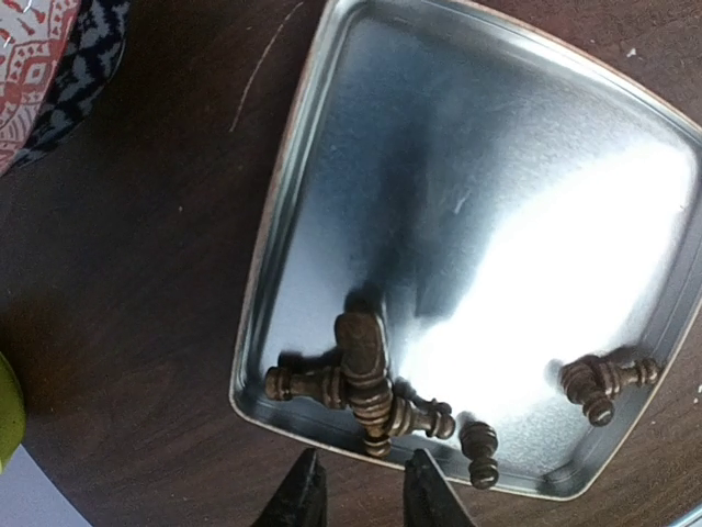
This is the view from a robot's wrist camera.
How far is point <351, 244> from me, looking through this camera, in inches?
Approximately 5.0 inches.
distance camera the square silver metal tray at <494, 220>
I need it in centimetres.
Approximately 11.9 centimetres.
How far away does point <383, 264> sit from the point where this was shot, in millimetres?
Approximately 128 millimetres.
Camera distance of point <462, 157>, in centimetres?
Approximately 11.5 centimetres.
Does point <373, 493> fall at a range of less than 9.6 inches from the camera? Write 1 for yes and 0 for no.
1
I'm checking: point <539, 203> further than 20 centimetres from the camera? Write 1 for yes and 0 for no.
0
